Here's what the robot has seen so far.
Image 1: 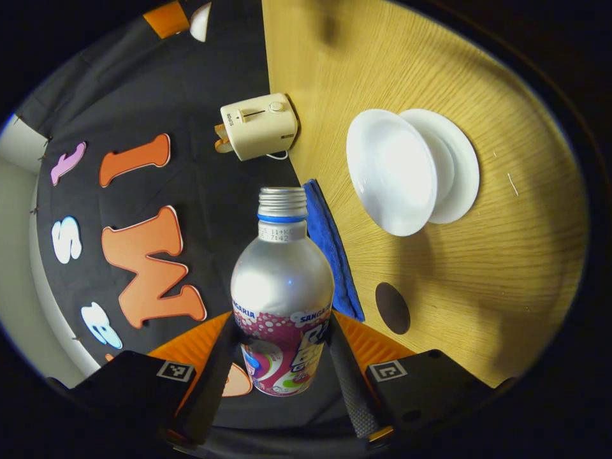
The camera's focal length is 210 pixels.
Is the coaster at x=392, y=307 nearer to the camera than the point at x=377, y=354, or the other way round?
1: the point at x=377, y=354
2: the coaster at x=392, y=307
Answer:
1
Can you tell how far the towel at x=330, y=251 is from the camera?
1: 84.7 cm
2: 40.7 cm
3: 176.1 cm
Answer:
2
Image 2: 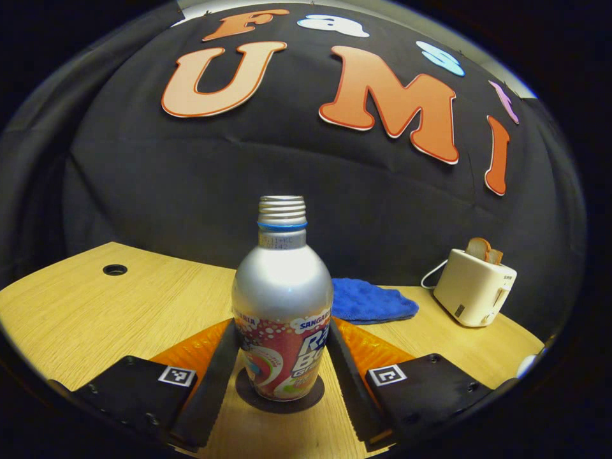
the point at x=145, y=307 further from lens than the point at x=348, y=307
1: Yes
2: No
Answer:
2
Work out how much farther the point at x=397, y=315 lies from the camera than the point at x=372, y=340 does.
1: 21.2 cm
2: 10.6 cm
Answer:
1
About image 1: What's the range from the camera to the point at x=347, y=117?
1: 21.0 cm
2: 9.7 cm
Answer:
1
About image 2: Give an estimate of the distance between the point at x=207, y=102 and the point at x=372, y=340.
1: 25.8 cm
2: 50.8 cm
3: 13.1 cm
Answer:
2
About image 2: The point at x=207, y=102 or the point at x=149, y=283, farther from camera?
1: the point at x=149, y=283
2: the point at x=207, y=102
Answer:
2
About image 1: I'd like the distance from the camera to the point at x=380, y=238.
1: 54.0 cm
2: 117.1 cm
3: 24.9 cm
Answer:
3
